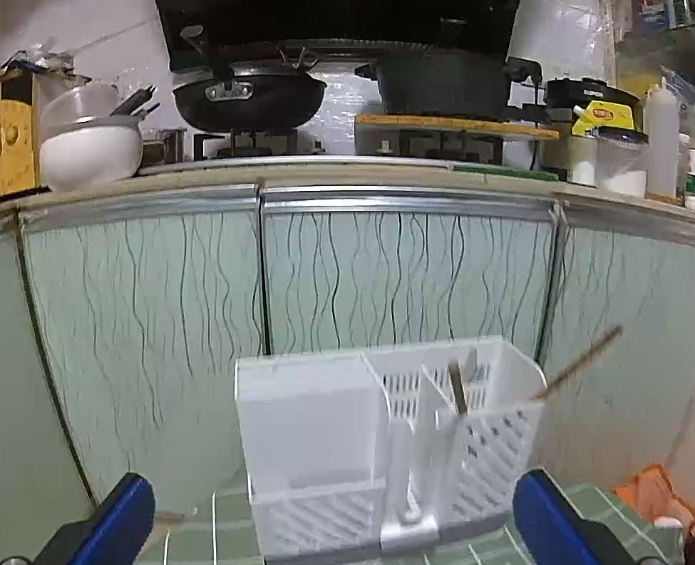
Q: The surface at <163, 293> is further than the surface at <346, 464> by how much?
A: That's about 34.6 centimetres.
Q: What's the z-distance of the surface at <298, 415> from the camera?
A: About 29.6 centimetres from the camera.
Q: please estimate depth for the surface at <648, 373>
A: It's roughly 68.6 centimetres from the lens.
Q: Depth order question: does the surface at <376, 12> come after the surface at <556, 345> going away from the camera?
A: yes
Q: The surface at <346, 464> to the surface at <648, 373>, how far?
A: Just about 69.3 centimetres.
Q: please estimate depth for the surface at <473, 244>
A: It's about 63.9 centimetres away.
